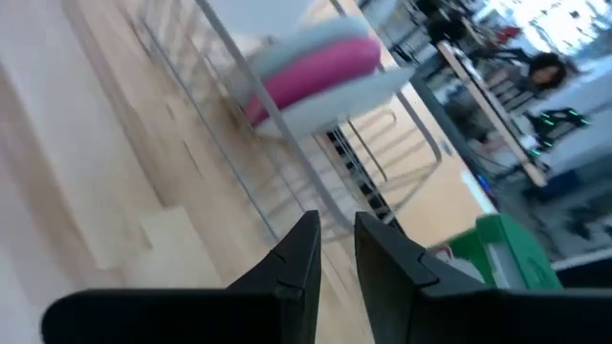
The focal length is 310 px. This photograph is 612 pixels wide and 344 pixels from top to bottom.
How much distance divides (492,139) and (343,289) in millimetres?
2759

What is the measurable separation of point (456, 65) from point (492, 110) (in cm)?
41.3

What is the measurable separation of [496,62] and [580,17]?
48.08 inches

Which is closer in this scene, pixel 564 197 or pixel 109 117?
pixel 109 117

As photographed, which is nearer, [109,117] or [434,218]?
[109,117]

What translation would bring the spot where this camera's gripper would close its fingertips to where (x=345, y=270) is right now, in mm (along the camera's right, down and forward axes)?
(37, 117, 319)

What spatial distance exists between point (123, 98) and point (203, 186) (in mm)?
125

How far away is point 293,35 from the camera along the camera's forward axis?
321 mm

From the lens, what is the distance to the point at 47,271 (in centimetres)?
21.9

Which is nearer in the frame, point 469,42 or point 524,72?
point 524,72

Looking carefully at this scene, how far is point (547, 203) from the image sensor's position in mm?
4425

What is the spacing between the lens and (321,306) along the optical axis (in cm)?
37.0

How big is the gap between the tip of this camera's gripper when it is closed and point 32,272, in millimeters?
236

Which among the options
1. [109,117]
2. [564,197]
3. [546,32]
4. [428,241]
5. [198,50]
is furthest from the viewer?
[564,197]

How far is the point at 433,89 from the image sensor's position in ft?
8.989

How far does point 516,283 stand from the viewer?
1.027 ft

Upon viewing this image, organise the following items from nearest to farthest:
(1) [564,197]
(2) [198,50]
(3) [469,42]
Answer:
(2) [198,50]
(3) [469,42]
(1) [564,197]

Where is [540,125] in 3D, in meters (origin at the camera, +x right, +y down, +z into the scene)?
(1.810, -0.371, 2.423)

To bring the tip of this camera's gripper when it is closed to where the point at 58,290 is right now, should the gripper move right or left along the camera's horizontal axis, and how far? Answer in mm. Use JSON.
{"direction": "left", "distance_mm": 191}

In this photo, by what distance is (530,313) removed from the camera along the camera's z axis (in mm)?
35

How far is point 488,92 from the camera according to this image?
2.281m

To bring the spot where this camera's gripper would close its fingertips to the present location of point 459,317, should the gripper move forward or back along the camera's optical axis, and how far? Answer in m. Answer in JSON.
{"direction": "back", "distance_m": 0.065}

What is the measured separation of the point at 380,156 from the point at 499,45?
273.1 centimetres

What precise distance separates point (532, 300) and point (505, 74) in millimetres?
2892

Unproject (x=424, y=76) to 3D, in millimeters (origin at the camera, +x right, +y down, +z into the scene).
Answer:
(917, -779, 2516)

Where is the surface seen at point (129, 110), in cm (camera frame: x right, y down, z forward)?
(-19.3, -6.6, 32.6)

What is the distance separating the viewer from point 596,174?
13.516 feet
